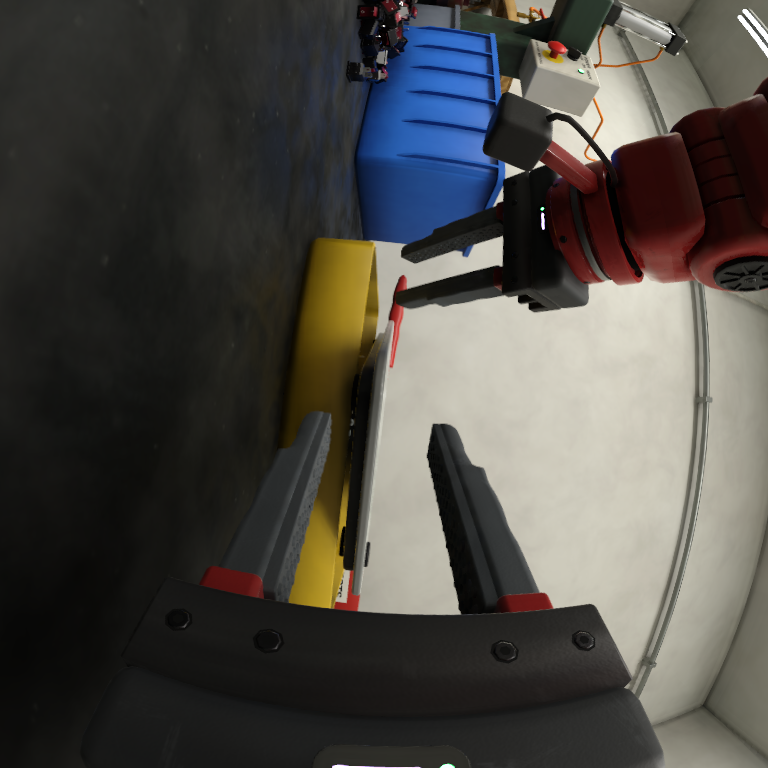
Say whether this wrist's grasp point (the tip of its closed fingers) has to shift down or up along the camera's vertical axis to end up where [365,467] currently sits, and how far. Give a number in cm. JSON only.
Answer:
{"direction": "down", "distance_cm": 2.1}

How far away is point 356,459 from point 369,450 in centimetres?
1.8

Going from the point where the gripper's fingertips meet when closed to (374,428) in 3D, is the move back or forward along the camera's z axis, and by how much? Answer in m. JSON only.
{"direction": "forward", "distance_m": 0.024}

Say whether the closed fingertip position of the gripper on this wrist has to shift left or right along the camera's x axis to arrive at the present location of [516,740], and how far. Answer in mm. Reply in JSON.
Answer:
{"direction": "right", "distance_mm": 19}

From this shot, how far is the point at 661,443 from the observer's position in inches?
43.40

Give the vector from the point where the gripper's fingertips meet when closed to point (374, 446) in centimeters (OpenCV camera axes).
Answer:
(-0.3, 0.9, 2.6)

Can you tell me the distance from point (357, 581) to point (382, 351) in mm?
144

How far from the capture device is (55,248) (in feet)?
0.16

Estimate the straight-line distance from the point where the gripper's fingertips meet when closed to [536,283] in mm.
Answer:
113

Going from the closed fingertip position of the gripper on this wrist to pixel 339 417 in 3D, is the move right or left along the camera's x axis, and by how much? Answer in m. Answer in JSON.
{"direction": "left", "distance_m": 0.025}

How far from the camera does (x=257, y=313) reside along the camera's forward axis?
16.9 cm

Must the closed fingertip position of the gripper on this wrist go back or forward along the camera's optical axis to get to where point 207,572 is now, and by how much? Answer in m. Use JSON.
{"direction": "back", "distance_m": 0.101}

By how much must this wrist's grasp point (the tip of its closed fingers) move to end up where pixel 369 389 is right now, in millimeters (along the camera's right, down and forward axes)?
(-6, -20, 34)

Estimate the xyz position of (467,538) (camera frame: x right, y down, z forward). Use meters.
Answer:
(0.022, 0.040, 0.092)

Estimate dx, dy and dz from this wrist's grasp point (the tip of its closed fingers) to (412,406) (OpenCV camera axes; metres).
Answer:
(0.086, 0.044, 0.953)

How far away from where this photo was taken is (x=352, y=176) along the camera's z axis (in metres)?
0.37

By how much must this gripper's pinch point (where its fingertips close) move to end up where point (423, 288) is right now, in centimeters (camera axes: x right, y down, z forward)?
(3.1, -9.3, 10.4)

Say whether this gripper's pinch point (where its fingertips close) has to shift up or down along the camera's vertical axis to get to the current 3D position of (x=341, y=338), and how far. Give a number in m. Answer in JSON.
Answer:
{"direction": "up", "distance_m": 0.051}

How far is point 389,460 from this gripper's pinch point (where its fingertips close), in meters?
0.96

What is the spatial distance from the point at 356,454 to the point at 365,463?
0.043ft
